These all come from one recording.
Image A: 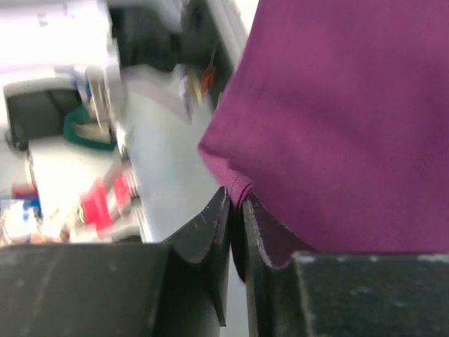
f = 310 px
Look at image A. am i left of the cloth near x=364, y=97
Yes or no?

Yes.

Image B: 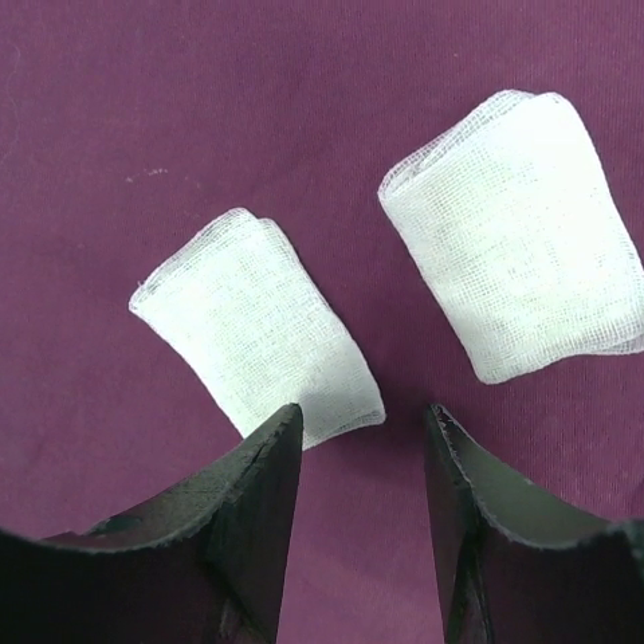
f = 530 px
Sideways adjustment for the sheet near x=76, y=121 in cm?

left: 8.0

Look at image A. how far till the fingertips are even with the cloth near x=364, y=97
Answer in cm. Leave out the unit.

8.4

